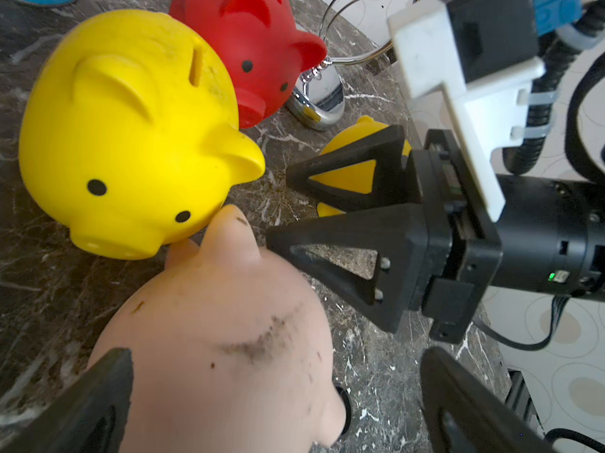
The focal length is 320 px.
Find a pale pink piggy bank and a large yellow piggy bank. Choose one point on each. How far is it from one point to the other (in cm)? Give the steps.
Pale pink piggy bank: at (222, 326), depth ≈ 11.8 cm
Large yellow piggy bank: at (137, 153), depth ≈ 12.2 cm
Offset in the image plane ≈ 6.9 cm
Depth offset = 12.2 - 11.8 = 0.4 cm
Total distance = sqrt(offset in the image plane^2 + depth offset^2) = sqrt(6.9^2 + 0.4^2) = 6.9 cm
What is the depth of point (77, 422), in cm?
6.9
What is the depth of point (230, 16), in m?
0.20
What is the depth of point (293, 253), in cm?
17.4
